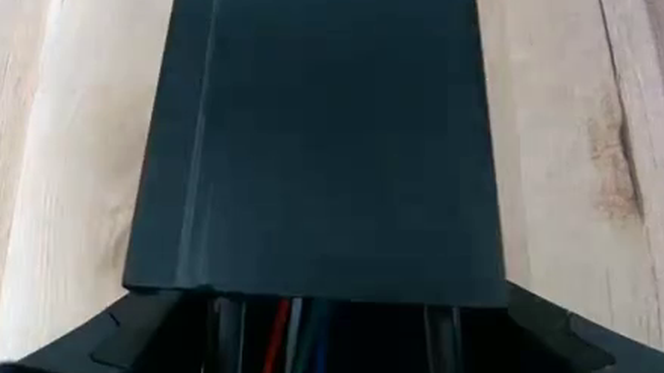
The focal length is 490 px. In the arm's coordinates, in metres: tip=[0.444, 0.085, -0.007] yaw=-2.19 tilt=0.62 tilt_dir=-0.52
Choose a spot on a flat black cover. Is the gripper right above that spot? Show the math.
Flat black cover: at (325, 112)
Spot straight below the gripper: (327, 277)
Gap right in the image ≈ 0.000 m
Gap up in the image ≈ 0.023 m
Image right, in the arm's axes = (cos(yaw), sin(yaw)) = (cos(-2.19), sin(-2.19)) = (-0.580, -0.814)
Image up, in the arm's axes = (-sin(yaw), cos(yaw)) = (0.814, -0.580)
Move = gap right × image right + gap up × image up = 0.000 × (-0.580, -0.814) + 0.023 × (0.814, -0.580) = (0.019, -0.013) m
Goal = tip + move = (0.444, 0.085) + (0.019, -0.013) = (0.463, 0.072) m
Length of the move = √(0.019² + (-0.013)²) = 0.023 m
Lined up (within 0.02 m)? 0.023 ≥ 0.02, so no
